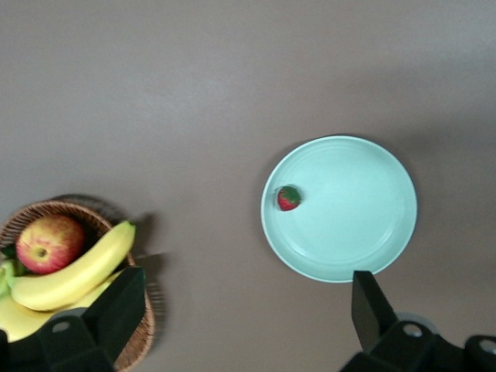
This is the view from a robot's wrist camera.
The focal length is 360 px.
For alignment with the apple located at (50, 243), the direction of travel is left.
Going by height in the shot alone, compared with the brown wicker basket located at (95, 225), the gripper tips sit lower.
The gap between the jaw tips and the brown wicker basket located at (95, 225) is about 395mm.
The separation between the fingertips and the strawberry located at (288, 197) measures 288mm.
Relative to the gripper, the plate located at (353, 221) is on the right.
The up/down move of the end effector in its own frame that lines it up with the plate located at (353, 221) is 52mm down.
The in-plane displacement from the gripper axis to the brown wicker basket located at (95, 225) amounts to 232mm to the left and 60mm down.
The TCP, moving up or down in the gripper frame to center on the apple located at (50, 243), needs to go 70mm down.
